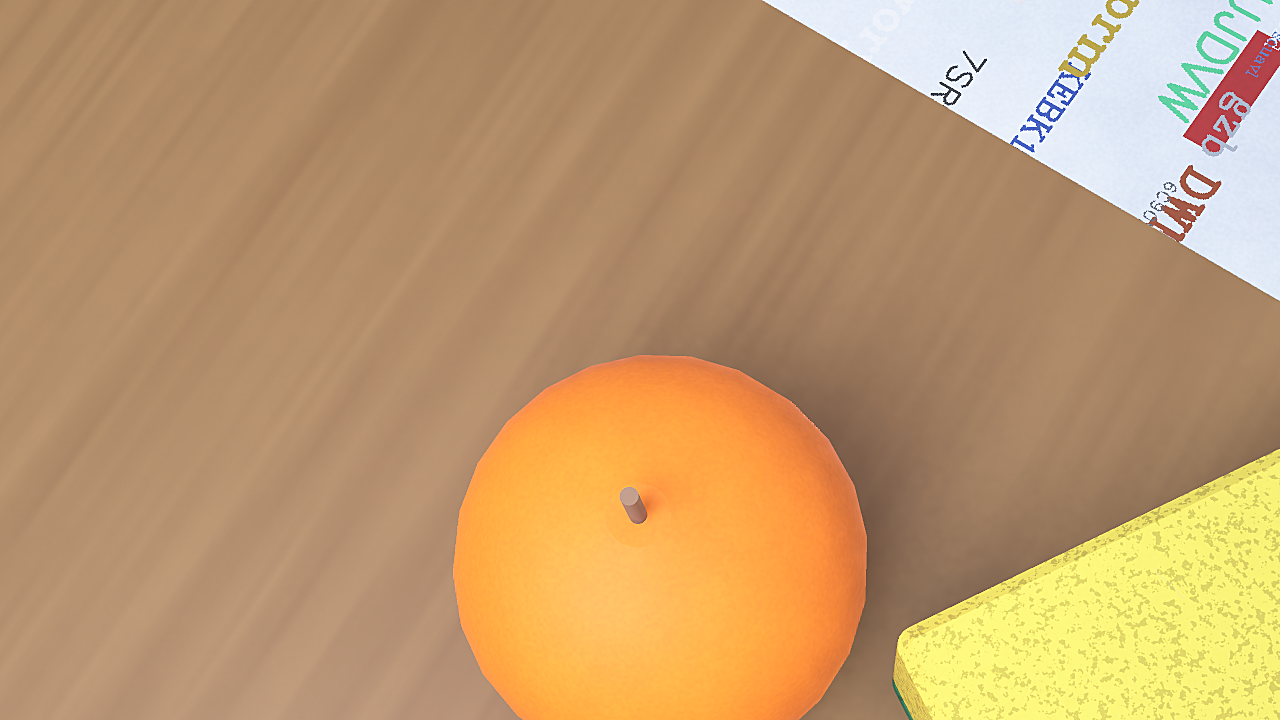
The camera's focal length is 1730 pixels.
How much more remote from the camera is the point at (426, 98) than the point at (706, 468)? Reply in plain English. By about 8.8 cm.
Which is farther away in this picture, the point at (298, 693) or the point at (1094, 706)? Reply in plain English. The point at (298, 693) is farther.
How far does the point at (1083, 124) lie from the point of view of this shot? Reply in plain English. 30.7 cm.
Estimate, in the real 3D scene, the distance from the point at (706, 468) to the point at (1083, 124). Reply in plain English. That's roughly 11.4 cm.
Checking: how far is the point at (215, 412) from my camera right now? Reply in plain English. Depth: 30.9 cm.
